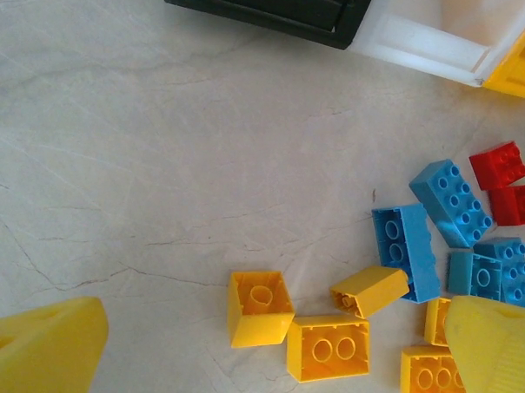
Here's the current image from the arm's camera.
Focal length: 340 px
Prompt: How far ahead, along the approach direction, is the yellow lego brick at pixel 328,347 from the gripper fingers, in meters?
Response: 0.072 m from the fingertips.

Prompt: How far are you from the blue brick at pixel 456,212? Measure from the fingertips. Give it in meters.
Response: 0.213 m.

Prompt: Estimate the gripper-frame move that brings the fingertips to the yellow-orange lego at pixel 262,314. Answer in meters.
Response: Using the gripper's own axes, the move from the fingertips to the yellow-orange lego at pixel 262,314 is 0.007 m to the left, 0.070 m down and 0.066 m forward.

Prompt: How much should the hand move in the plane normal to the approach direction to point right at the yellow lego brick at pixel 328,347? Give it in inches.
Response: The in-plane displacement from the gripper axis to the yellow lego brick at pixel 328,347 amounts to 1.3 in to the right and 4.1 in down.

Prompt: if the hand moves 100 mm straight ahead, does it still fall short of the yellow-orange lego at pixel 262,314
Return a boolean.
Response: False

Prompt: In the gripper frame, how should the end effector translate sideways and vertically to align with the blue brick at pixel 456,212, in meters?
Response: In the gripper's own frame, pointing the fingers straight at the blue brick at pixel 456,212 calls for a shift of 0.137 m to the right and 0.058 m down.

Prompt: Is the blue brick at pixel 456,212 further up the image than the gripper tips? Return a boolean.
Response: True.

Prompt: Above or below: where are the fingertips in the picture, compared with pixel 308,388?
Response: The fingertips appear above pixel 308,388 in the picture.

